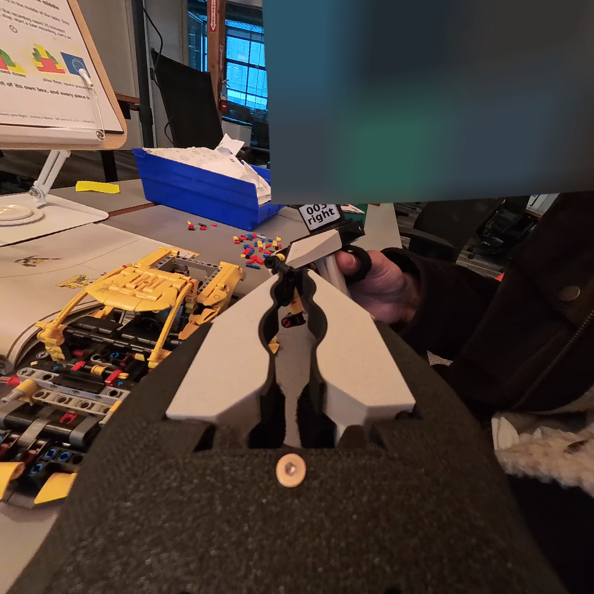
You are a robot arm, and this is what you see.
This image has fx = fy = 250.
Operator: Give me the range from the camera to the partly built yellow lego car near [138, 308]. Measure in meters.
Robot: 0.195 meters
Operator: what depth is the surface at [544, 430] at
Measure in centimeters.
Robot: 22.9 centimeters
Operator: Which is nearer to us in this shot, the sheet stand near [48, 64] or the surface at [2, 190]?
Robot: the sheet stand near [48, 64]
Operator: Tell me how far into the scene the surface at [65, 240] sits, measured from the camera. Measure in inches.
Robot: 14.4 inches
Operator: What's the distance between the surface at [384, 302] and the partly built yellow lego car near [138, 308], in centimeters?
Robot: 22.8 centimeters
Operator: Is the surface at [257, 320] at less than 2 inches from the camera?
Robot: no
